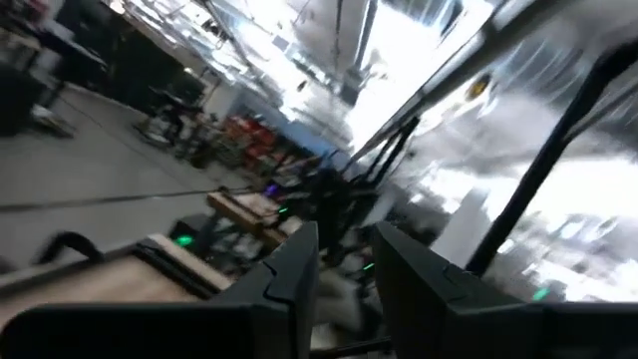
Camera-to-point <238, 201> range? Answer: ~2.10 meters.
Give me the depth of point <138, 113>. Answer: ~5.39 meters.
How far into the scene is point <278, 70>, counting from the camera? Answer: ~5.22 meters.
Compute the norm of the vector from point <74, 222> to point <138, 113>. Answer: ~3.56 meters.
